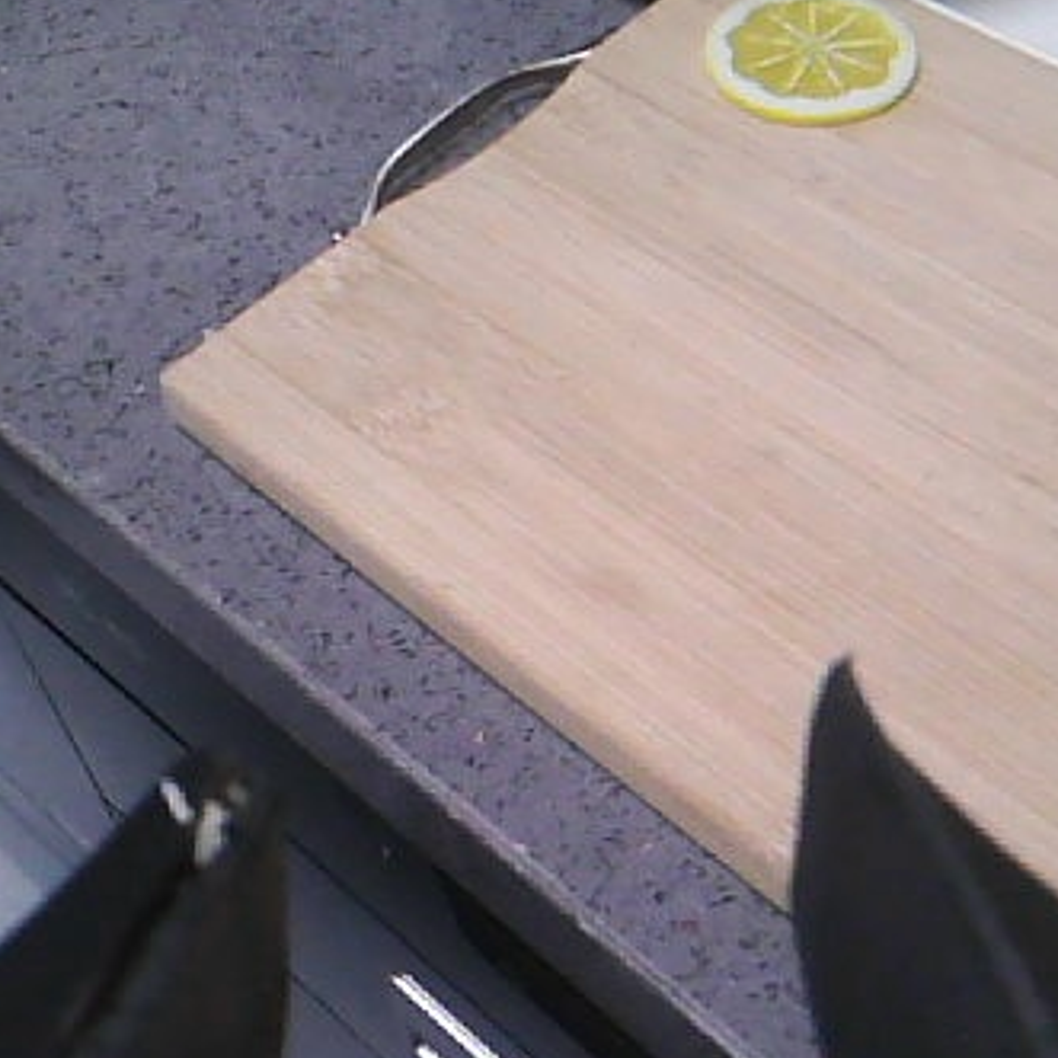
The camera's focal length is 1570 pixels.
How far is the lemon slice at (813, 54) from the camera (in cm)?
43.2
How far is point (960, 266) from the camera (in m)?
0.391
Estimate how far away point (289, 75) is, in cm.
46.9
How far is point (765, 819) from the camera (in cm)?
30.2
